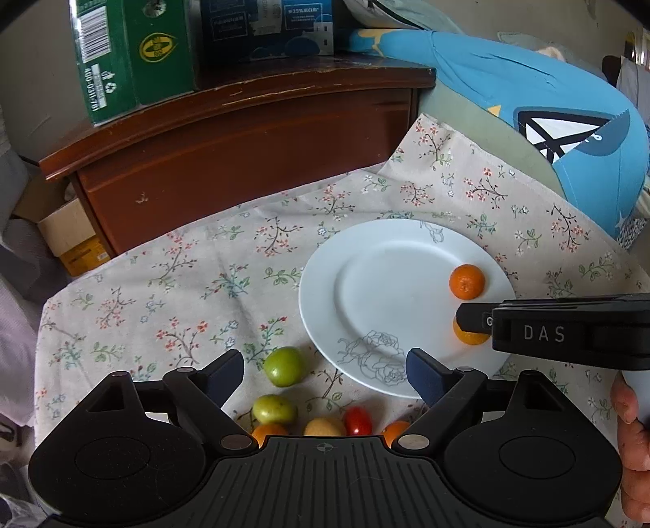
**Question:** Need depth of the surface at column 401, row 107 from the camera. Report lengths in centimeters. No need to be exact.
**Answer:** 37 cm.

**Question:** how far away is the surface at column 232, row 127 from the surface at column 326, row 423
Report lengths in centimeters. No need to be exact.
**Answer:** 30 cm.

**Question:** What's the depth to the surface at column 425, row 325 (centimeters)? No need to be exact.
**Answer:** 25 cm.

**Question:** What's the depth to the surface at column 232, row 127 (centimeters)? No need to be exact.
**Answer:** 29 cm.

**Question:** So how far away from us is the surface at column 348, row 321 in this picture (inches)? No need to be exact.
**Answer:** 10 in.

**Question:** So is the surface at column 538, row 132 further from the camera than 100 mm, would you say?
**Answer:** Yep.

